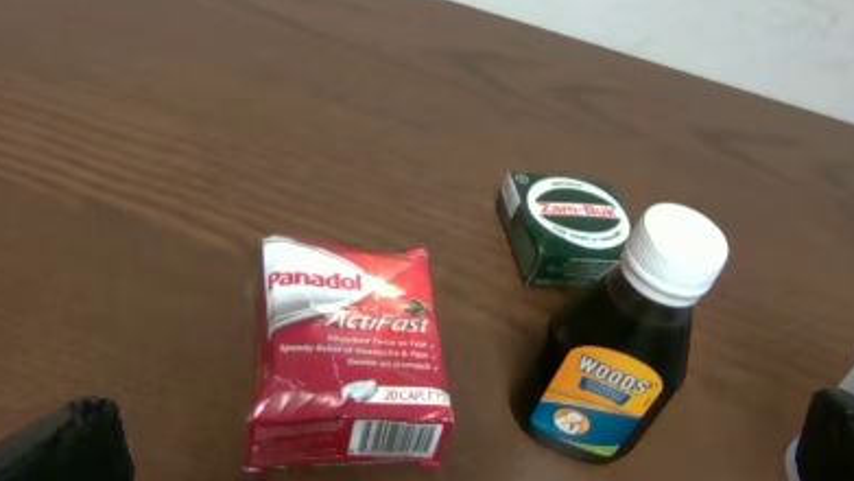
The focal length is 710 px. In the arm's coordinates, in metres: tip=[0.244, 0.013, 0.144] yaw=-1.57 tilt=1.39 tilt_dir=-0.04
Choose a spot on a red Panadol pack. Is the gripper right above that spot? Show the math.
Red Panadol pack: at (350, 407)
Where the gripper would land: below the image
Gap right in the image ≈ 0.000 m
Gap up in the image ≈ 0.088 m
Image right, in the arm's axes = (cos(yaw), sin(yaw)) = (cos(-1.57), sin(-1.57)) = (0.001, -1.000)
Image up, in the arm's axes = (-sin(yaw), cos(yaw)) = (1.000, 0.001)
Move = gap right × image right + gap up × image up = 0.000 × (0.001, -1.000) + 0.088 × (1.000, 0.001) = (0.088, 0.000) m
New position = tip + move = (0.244, 0.013) + (0.088, 0.000) = (0.332, 0.013) m
Length of the move = √(0.088² + 0.000²) = 0.088 m
Lined up (within 0.02 m)? 0.088 ≥ 0.02, so no
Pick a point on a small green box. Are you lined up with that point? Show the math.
Small green box: at (564, 219)
Where the gripper would land: below the image
Gap right in the image ≈ 0.095 m
Gap up in the image ≈ 0.220 m
Image right, in the arm's axes = (cos(yaw), sin(yaw)) = (cos(-1.57), sin(-1.57)) = (0.001, -1.000)
Image up, in the arm's axes = (-sin(yaw), cos(yaw)) = (1.000, 0.001)
Move = gap right × image right + gap up × image up = 0.095 × (0.001, -1.000) + 0.220 × (1.000, 0.001) = (0.220, -0.095) m
New position = tip + move = (0.244, 0.013) + (0.220, -0.095) = (0.464, -0.082) m
Length of the move = √(0.220² + (-0.095)²) = 0.240 m
Lined up (within 0.02 m)? 0.240 ≥ 0.02, so no
